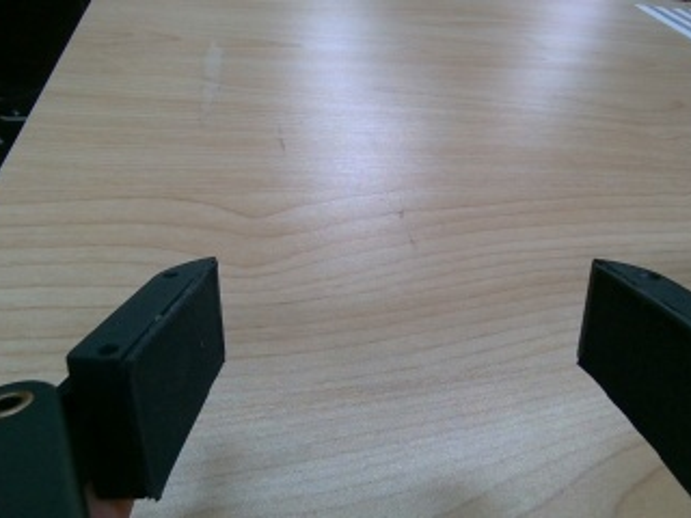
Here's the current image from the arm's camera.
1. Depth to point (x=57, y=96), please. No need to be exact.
about 0.22m
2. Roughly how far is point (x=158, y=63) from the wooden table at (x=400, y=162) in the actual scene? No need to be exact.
about 0.14m
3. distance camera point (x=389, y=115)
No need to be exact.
about 0.24m
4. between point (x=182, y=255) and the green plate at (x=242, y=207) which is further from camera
I don't see any green plate in this image.
